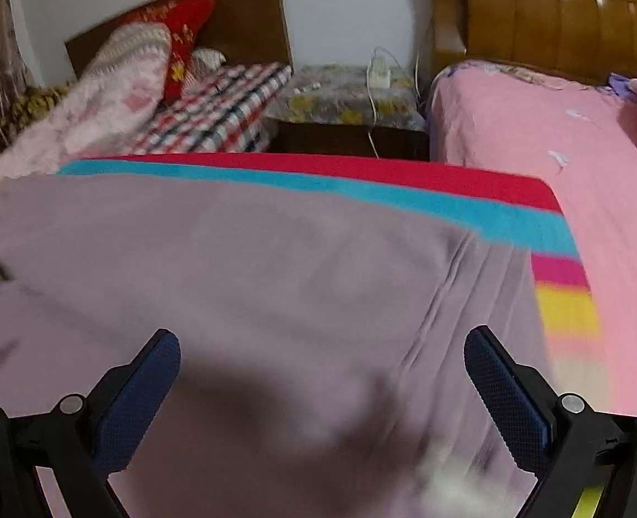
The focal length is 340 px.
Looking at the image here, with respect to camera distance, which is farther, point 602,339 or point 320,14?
point 320,14

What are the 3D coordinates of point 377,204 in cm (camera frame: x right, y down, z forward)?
(5.4, -4.9, 30.7)

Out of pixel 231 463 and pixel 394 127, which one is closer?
pixel 231 463

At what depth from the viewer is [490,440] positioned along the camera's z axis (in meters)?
0.149

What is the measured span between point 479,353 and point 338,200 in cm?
23.5

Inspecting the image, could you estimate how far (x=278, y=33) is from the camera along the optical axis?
1.200 m

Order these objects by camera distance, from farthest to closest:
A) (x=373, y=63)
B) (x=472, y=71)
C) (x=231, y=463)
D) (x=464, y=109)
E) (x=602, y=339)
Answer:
(x=373, y=63), (x=472, y=71), (x=464, y=109), (x=602, y=339), (x=231, y=463)

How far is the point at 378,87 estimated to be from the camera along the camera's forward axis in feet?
3.337

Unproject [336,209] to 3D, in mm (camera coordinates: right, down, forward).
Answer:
(16, -44, 306)

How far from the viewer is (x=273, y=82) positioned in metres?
1.144

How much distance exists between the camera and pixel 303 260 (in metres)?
0.266

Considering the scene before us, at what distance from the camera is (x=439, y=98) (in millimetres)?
824

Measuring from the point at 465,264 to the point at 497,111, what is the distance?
0.595m

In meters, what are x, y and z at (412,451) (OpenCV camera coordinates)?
(0.049, 0.102, 0.156)

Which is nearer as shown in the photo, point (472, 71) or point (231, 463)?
point (231, 463)

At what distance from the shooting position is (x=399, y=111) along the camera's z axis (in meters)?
0.950

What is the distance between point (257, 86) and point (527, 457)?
1277mm

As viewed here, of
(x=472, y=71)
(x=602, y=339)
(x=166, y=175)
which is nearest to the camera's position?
(x=602, y=339)

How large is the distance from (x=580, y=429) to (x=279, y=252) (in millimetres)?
242

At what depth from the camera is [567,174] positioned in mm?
468

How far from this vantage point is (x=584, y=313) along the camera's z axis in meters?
0.210

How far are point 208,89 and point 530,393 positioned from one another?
1394 mm

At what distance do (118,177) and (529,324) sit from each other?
0.506 m
